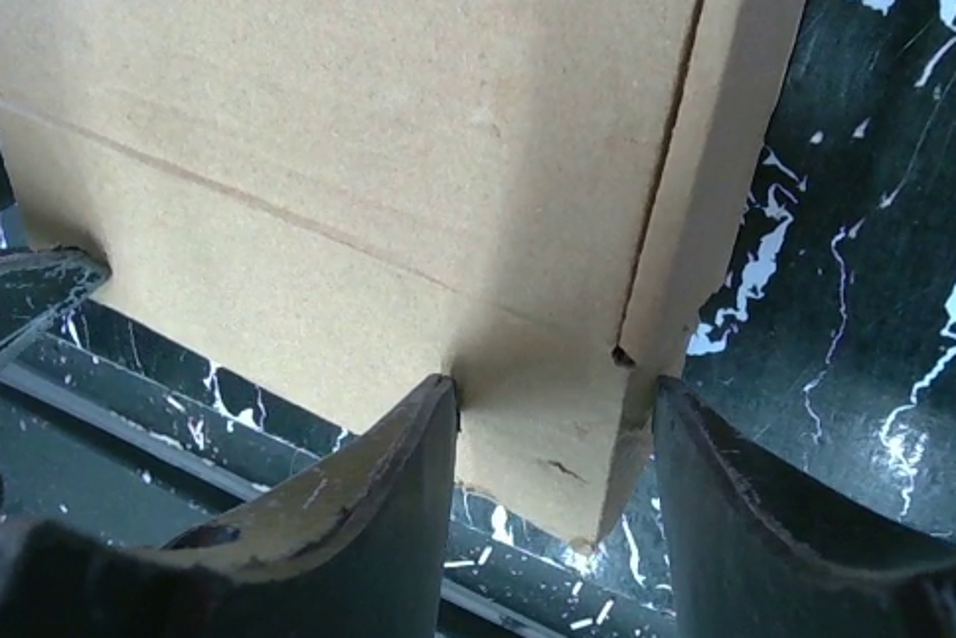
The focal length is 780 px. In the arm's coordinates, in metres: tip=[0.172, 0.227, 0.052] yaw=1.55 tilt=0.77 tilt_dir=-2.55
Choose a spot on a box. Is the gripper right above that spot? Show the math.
Box: pixel (394, 103)
Where the gripper would land: (557, 401)
Gap right in the image ≈ -0.024 m
Gap up in the image ≈ 0.057 m
Image right, in the arm's axes = (cos(yaw), sin(yaw)) = (cos(1.55), sin(1.55)) = (0.021, 1.000)
Image up, in the arm's axes = (-sin(yaw), cos(yaw)) = (-1.000, 0.021)
Move = gap right * image right + gap up * image up = -0.024 * (0.021, 1.000) + 0.057 * (-1.000, 0.021) = (-0.058, -0.023) m
New position = tip + move = (0.172, 0.227) + (-0.058, -0.023) = (0.114, 0.204) m
Length of the move = sqrt((-0.058)^2 + (-0.023)^2) = 0.062 m
Lined up (within 0.02 m)? 0.062 >= 0.02, so no
